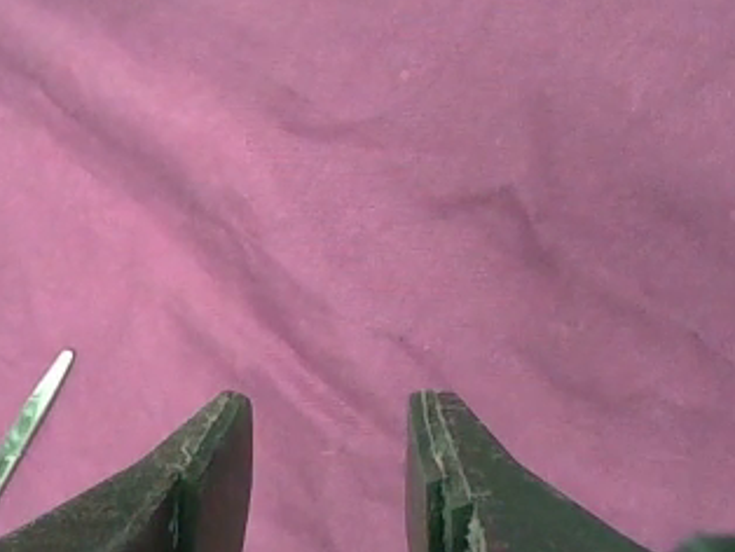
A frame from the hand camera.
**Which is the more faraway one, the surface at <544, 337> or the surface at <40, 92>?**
surface at <40, 92>

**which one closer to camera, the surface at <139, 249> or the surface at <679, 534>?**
surface at <679, 534>

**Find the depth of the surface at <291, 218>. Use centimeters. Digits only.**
26.8

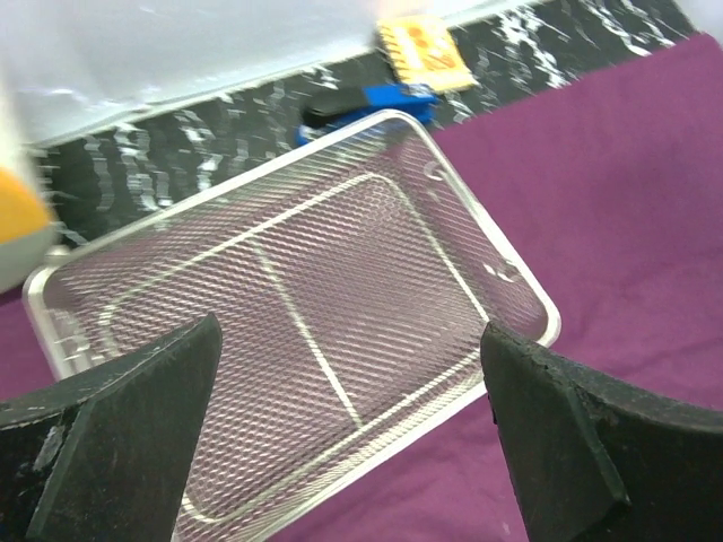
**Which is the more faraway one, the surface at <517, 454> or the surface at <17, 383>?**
surface at <17, 383>

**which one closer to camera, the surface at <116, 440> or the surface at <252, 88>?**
surface at <116, 440>

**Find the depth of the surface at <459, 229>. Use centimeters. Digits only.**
41.0

